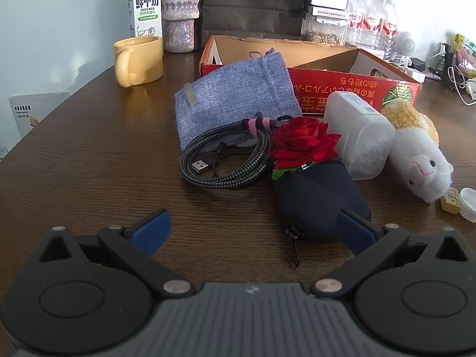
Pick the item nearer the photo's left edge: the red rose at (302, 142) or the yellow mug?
The yellow mug.
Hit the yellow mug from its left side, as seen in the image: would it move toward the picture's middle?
Yes.
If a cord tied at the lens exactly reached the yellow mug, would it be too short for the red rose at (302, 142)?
No.
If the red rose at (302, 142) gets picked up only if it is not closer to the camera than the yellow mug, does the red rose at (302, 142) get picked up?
No.
